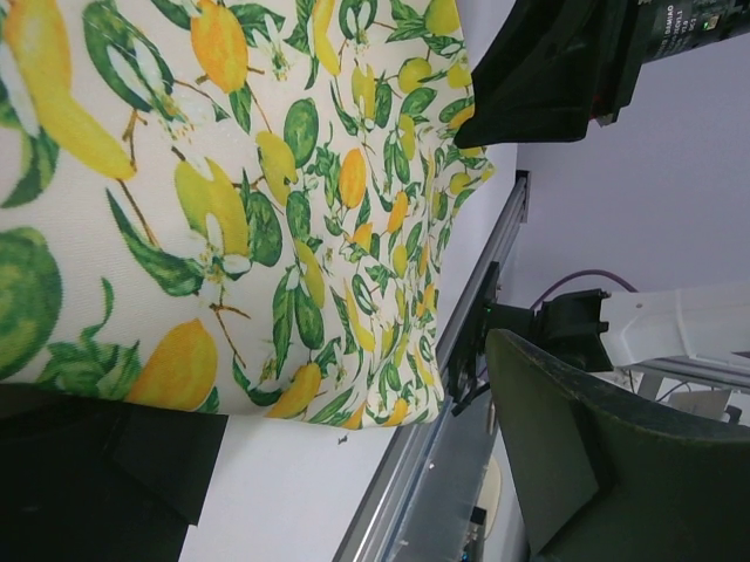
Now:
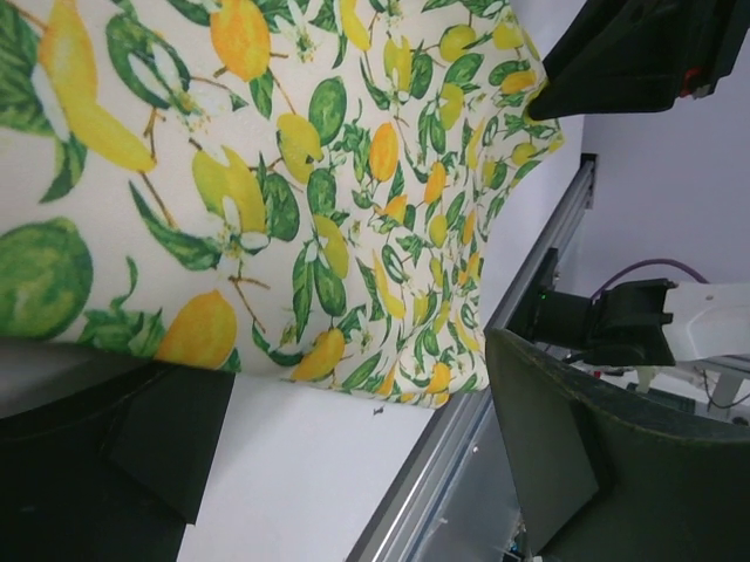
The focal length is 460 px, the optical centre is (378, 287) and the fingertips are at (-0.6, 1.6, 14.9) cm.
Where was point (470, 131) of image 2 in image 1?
[426, 162]
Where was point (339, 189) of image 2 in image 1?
[313, 213]
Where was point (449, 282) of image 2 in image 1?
[409, 314]
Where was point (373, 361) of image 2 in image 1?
[344, 397]
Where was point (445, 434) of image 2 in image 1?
[404, 453]
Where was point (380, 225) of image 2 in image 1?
[350, 253]
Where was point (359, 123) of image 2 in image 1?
[330, 147]
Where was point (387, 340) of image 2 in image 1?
[359, 374]
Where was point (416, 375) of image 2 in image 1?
[379, 412]
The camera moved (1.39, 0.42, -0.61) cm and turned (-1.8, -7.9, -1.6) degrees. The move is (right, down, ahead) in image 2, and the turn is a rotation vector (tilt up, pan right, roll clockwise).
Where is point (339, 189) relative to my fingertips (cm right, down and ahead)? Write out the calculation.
In image 1: (313, 213)
Lens distortion: small
Corrected for the turn = (313, 213) rotated by (1.8, 7.9, 1.6) degrees = (379, 198)
Parallax in x = 379 - 339 = 40 px
Pixels from centre = 379 - 378 = 1 px
Depth = (focal length * move right - pixels from centre * move ahead) / parallax = (460 * 1.39 - 1 * (-0.61)) / 40 = (639.4 - (-0.61)) / 40 = 640.01 / 40 = 16.0 cm
Right of the camera = (x - centre x) * depth / focal length = (339 - 378) * 16.0 / 460 = -1.4 cm
Down from the camera = (y - centre y) * depth / focal length = (189 - 287) * 16.0 / 460 = -3.4 cm
Offset = (right, down, depth) - fingertips = (-1.4, -3.4, 16.0) - (-0.6, 1.6, 14.9) = (-0.8, -5.0, 1.1) cm
If I closed now, would that point be between the fingertips? no
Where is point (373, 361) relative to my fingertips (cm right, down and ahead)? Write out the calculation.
In image 1: (344, 397)
Lens distortion: small
Corrected for the turn = (344, 397) rotated by (1.8, 7.9, 1.6) degrees = (405, 382)
Parallax in x = 405 - 373 = 32 px
Pixels from centre = 405 - 378 = 27 px
Depth = (focal length * move right - pixels from centre * move ahead) / parallax = (460 * 1.39 - 27 * (-0.61)) / 32 = (639.4 - (-16.47)) / 32 = 655.87 / 32 = 20.5 cm
Right of the camera = (x - centre x) * depth / focal length = (373 - 378) * 20.5 / 460 = -0.2 cm
Down from the camera = (y - centre y) * depth / focal length = (361 - 287) * 20.5 / 460 = 3.3 cm
Offset = (right, down, depth) - fingertips = (-0.2, 3.3, 20.5) - (-0.6, 1.6, 14.9) = (0.4, 1.7, 5.6) cm
If I closed now, would that point be between the fingertips? no
